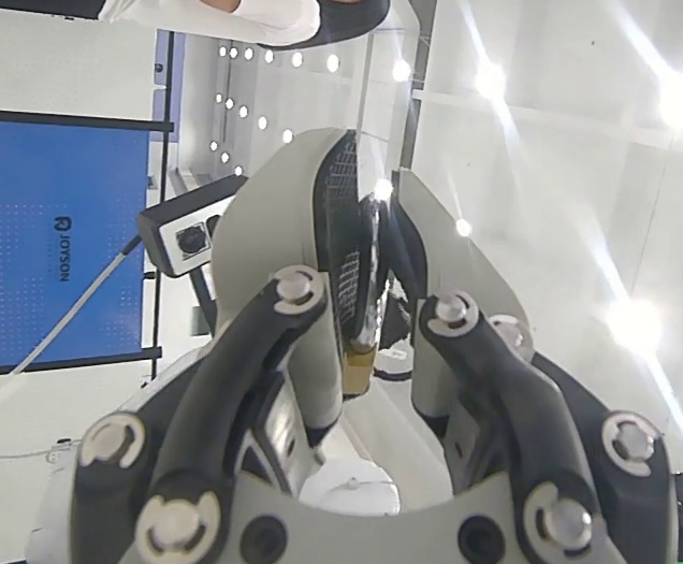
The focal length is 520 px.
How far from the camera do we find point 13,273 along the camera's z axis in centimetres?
305.8

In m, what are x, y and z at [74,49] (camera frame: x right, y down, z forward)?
(-1.422, -1.211, 2.620)

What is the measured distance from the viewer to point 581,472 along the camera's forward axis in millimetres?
70

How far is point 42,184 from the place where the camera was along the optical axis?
2889 millimetres

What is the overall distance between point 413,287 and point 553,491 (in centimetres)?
5.0

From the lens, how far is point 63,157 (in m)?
2.861

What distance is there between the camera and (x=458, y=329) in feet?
0.298

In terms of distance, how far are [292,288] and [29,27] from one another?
124.24 inches

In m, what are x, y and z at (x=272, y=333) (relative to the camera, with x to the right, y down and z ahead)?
(-0.012, 0.008, 0.091)

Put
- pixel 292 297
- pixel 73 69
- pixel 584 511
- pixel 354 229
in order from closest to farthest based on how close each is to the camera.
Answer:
pixel 584 511 < pixel 292 297 < pixel 354 229 < pixel 73 69

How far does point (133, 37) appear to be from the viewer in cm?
266.0

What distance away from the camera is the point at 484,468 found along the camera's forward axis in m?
0.083

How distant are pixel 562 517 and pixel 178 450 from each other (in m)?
0.050

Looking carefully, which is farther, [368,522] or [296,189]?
[296,189]

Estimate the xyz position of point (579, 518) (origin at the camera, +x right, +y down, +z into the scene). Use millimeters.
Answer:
(29, 29, 65)

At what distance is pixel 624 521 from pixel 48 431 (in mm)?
4153

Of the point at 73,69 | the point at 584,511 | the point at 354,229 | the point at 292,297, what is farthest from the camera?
the point at 73,69

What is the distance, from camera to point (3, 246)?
9.774 feet

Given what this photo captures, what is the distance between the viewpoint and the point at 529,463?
0.071 meters

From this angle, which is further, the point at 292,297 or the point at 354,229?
the point at 354,229

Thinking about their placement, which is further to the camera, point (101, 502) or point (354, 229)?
point (354, 229)

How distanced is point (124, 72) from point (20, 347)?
5.790 feet
